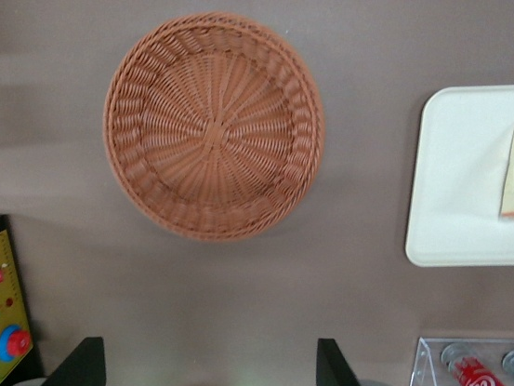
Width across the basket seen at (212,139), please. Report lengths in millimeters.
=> 287 mm
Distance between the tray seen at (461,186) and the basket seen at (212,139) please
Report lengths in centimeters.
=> 37.6 cm
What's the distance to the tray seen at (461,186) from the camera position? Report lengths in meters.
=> 0.535 m
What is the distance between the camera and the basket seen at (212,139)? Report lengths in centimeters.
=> 51.5 cm
